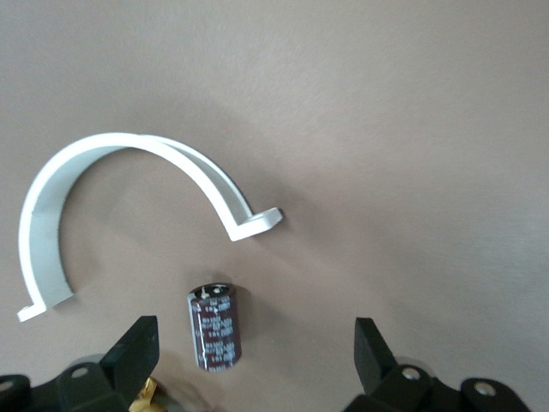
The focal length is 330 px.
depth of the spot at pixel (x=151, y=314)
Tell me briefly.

The range from the camera to the spot at pixel (x=151, y=314) is 23.9 cm.

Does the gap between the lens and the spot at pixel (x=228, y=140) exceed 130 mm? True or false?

True

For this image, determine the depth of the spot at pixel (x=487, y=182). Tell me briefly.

The spot at pixel (x=487, y=182) has a depth from the camera of 17.8 cm.

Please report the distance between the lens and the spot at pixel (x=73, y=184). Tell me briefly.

The estimated depth of the spot at pixel (x=73, y=184) from the camera is 23.3 cm.

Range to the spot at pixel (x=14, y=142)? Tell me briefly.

Measured from the camera, the spot at pixel (x=14, y=142) is 23.7 cm away.

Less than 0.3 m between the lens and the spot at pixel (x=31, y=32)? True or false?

True

